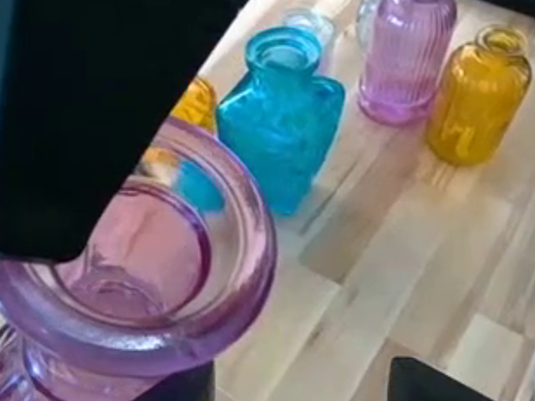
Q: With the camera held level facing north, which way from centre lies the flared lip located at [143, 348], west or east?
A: west
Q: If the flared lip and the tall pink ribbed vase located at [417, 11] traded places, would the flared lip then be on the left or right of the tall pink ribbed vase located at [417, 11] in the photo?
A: right
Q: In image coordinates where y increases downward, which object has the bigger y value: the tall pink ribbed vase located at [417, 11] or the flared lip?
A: the flared lip
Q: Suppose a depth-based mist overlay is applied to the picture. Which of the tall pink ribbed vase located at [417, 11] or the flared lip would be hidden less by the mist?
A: the flared lip
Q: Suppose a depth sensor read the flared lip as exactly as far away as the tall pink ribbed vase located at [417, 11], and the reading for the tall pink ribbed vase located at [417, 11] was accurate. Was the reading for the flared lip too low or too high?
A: too high
